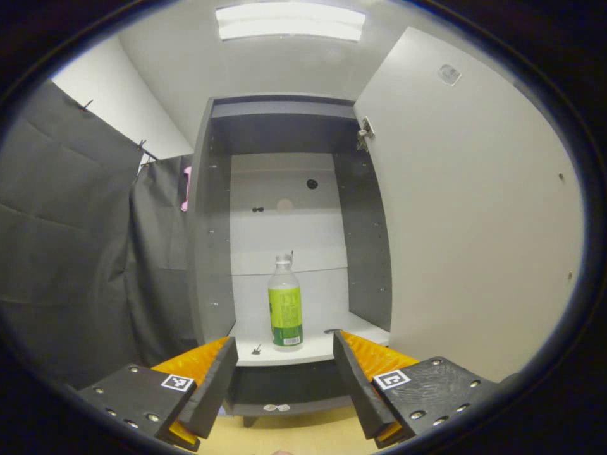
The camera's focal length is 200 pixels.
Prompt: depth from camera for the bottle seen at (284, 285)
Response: about 14.7 inches

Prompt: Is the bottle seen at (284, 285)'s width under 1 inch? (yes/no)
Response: no

